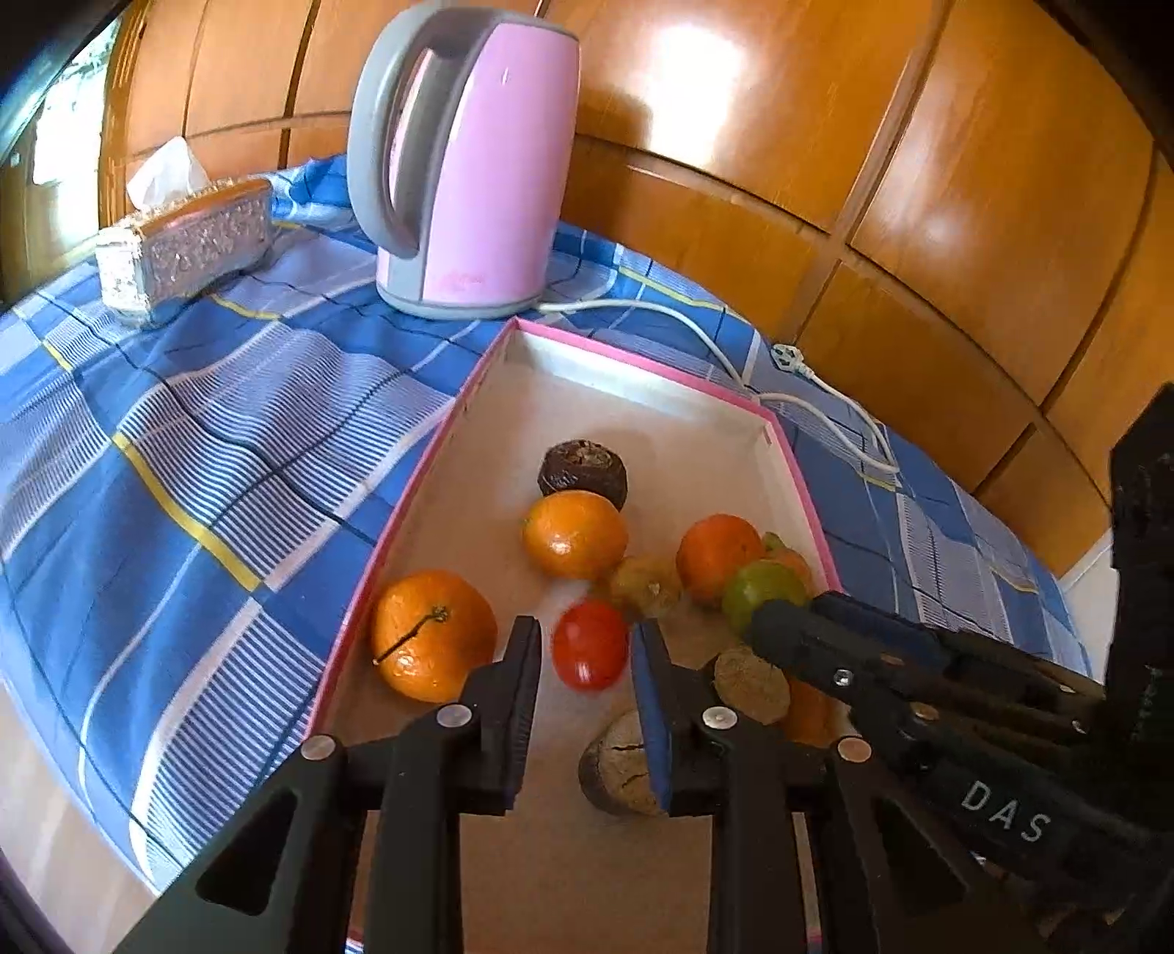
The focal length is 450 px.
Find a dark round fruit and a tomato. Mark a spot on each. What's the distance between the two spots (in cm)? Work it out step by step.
Dark round fruit: pixel (572, 465), depth ≈ 19.2 cm
Tomato: pixel (588, 643), depth ≈ 13.9 cm
Offset across the image ≈ 6.2 cm
Depth offset = 19.2 − 13.9 = 5.3 cm
Distance = √(offset across the image² + depth offset²) = √(6.2² + 5.3²) = 8.2 cm
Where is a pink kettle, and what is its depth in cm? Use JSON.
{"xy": [503, 127], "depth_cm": 20.8}
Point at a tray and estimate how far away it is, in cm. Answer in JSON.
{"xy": [564, 875], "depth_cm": 10.4}
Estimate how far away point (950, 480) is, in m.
0.44
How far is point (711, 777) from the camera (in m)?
0.07
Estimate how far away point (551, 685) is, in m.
0.15
